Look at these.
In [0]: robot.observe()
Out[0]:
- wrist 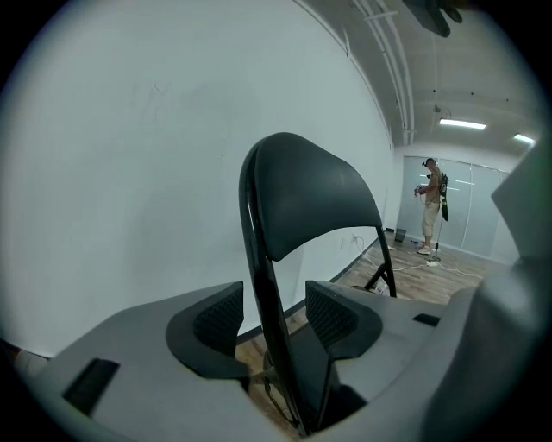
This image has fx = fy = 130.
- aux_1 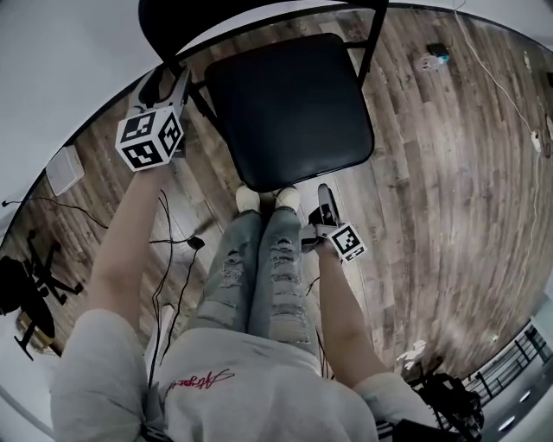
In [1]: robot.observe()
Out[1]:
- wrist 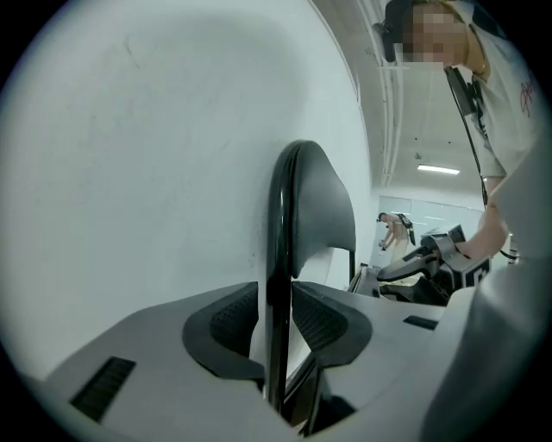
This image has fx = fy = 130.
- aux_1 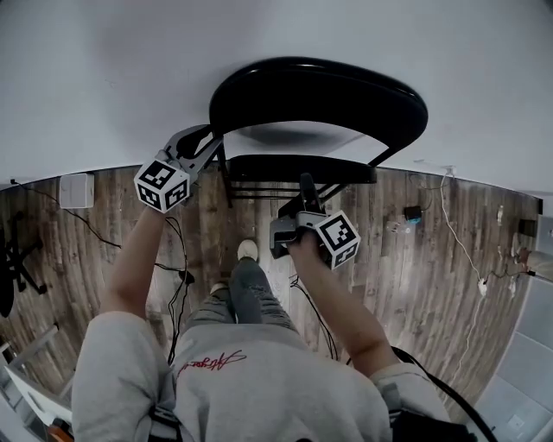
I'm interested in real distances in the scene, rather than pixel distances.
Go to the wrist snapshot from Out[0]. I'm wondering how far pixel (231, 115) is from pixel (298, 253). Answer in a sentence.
Measured in 3D, the distance from pixel (298, 253) to pixel (231, 115) is 58.8 cm.
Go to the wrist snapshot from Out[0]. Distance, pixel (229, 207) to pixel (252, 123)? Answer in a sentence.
Pixel (229, 207) and pixel (252, 123) are 25.7 cm apart.
